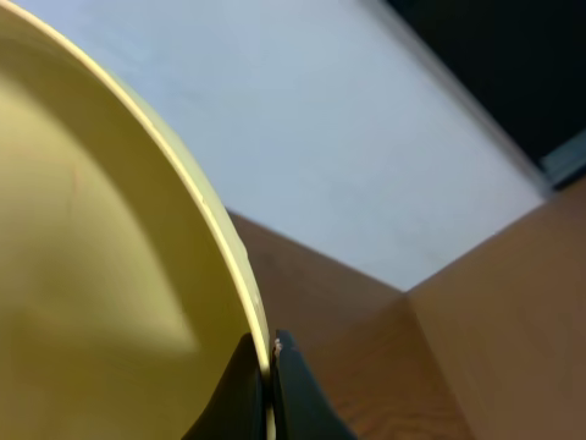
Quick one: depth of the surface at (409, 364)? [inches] 32.0
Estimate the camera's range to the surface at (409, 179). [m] 0.724
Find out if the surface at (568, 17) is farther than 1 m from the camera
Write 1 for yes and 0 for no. 0
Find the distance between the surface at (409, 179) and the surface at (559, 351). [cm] 42.6
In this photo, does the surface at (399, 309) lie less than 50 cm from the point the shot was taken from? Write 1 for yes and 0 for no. 0
